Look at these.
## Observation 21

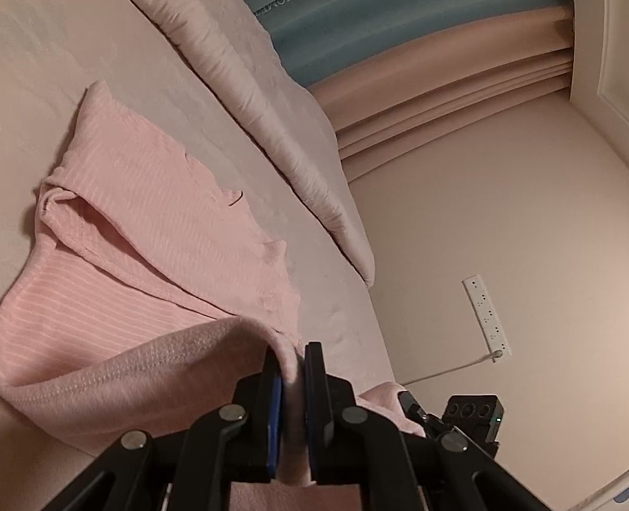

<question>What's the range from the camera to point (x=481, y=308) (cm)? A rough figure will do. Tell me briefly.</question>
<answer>Approximately 131 cm.</answer>
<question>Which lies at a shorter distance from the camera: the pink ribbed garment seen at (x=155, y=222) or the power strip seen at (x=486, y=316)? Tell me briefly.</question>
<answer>the pink ribbed garment</answer>
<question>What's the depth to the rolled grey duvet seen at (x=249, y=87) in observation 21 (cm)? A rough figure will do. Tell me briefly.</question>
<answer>Roughly 55 cm.</answer>
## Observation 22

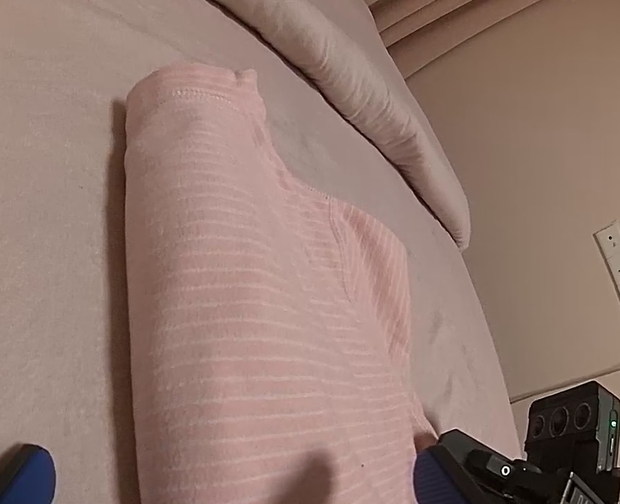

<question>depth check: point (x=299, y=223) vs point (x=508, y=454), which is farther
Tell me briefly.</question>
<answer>Probably point (x=508, y=454).</answer>
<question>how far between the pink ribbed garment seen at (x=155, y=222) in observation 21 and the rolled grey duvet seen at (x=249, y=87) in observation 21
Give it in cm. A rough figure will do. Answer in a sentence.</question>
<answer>They're about 42 cm apart.</answer>
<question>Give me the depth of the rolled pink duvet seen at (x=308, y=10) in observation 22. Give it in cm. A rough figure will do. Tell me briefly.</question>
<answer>Close to 43 cm.</answer>
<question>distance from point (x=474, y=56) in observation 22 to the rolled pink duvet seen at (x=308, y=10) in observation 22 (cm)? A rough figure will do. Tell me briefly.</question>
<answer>roughly 121 cm</answer>
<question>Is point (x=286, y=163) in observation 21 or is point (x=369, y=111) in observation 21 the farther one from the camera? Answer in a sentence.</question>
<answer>Point (x=369, y=111) in observation 21, it's more distant.</answer>
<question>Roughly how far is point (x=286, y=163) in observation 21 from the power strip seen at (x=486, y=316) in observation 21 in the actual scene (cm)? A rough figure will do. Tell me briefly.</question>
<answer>Best guess: 114 cm.</answer>
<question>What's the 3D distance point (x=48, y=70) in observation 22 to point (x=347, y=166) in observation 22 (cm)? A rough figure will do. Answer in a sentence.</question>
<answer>It's about 34 cm.</answer>
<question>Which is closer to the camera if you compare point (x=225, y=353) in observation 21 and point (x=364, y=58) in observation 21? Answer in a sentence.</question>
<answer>Point (x=225, y=353) in observation 21 sits closer.</answer>
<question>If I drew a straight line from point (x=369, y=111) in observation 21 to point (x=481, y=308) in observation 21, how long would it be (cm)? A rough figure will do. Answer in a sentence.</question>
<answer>It's about 110 cm.</answer>
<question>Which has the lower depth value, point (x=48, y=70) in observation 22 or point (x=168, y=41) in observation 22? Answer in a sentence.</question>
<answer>The closer one is point (x=48, y=70) in observation 22.</answer>
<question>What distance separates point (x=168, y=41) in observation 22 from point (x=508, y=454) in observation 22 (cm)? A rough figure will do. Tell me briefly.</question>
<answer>Around 69 cm.</answer>
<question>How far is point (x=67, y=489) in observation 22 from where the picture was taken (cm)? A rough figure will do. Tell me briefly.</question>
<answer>About 8 cm.</answer>
